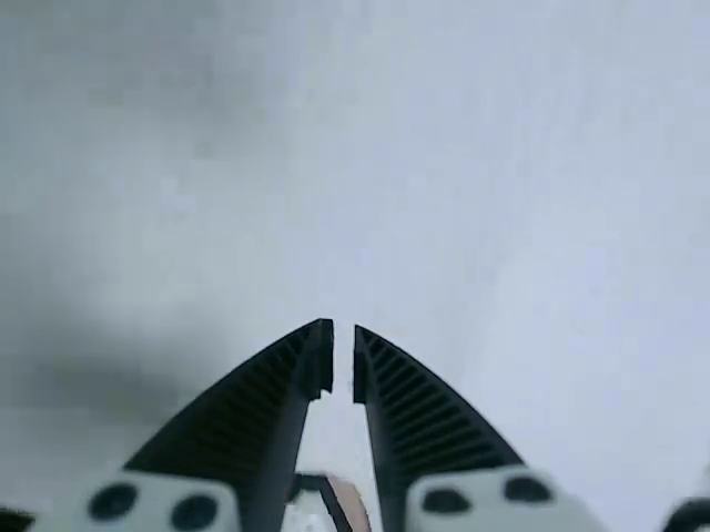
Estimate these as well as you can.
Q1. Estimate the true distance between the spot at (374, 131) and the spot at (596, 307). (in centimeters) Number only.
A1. 11.8

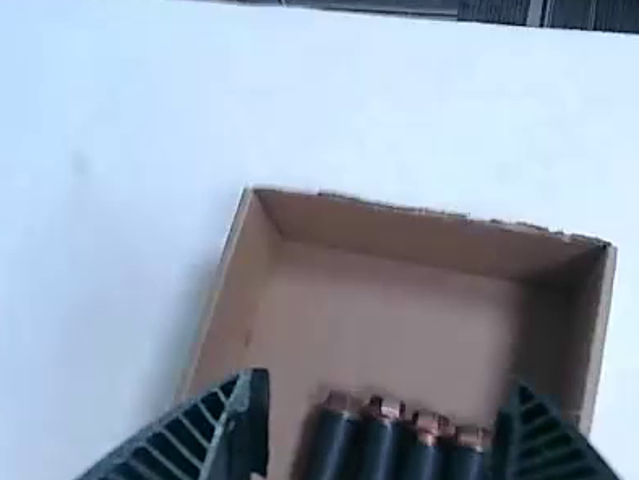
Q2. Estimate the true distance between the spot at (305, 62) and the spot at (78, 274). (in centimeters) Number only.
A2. 16.4

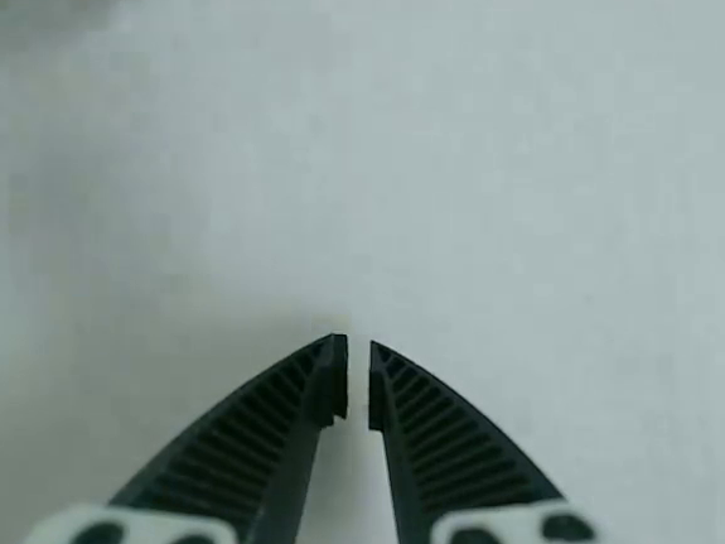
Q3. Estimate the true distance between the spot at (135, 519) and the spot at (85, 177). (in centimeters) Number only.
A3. 11.7

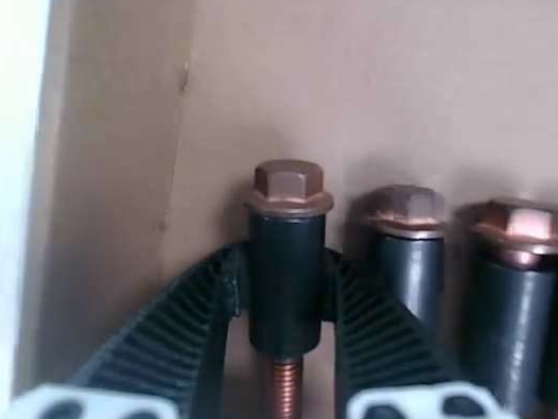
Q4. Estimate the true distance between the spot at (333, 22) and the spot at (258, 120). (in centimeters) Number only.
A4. 3.5

